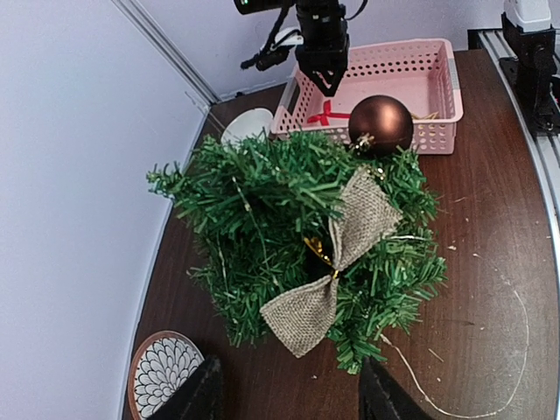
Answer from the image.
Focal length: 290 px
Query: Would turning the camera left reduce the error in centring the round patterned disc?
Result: yes
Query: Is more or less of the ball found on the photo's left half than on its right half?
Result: less
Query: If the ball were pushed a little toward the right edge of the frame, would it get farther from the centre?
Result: yes
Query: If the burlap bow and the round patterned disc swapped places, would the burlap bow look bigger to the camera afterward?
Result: no
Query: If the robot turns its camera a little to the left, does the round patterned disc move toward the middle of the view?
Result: yes
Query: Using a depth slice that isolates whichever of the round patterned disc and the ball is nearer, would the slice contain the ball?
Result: yes
